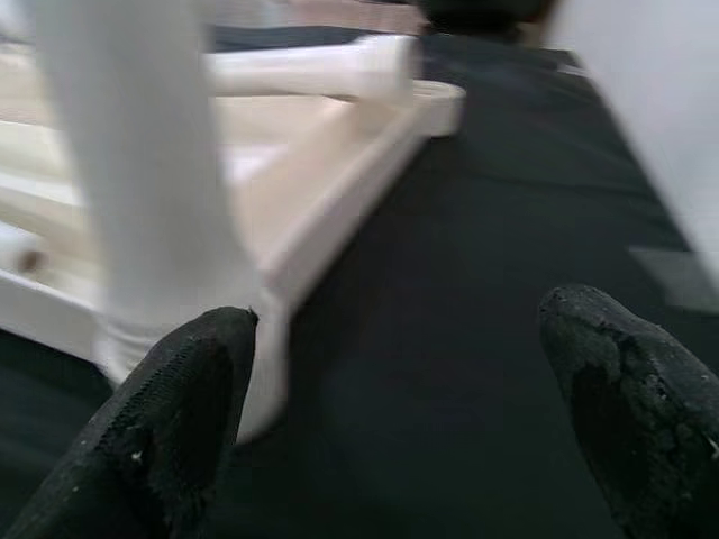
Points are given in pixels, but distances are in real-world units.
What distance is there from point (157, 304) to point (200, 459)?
2.74 inches

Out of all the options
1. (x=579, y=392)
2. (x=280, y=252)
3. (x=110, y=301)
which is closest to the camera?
(x=579, y=392)

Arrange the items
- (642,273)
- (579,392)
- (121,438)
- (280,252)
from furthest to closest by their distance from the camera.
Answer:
(642,273)
(280,252)
(579,392)
(121,438)

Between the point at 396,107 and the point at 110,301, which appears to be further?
the point at 396,107

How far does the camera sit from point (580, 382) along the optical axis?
8.2 cm

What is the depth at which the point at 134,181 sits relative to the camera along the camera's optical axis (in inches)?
4.36

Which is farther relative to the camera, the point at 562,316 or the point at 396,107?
the point at 396,107

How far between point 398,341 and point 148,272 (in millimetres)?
127

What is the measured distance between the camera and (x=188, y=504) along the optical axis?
0.222 feet

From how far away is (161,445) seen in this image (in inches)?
2.46

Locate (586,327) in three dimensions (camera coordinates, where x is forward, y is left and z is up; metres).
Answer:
(0.079, -0.039, -0.010)

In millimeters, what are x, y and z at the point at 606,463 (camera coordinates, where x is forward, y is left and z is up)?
(75, -40, -32)

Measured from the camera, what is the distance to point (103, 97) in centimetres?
9.9

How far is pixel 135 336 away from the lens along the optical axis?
0.13 metres

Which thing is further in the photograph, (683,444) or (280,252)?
(280,252)

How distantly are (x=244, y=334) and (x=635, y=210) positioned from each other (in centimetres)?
33.7

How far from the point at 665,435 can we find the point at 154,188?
11.4 centimetres

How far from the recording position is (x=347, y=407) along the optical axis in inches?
7.45

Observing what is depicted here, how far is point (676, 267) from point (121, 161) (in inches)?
12.15

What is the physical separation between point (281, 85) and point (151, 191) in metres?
0.30

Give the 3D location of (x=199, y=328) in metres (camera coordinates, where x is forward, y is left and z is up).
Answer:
(0.082, 0.029, -0.011)

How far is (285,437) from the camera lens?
0.18m

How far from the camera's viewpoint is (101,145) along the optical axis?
0.10 metres
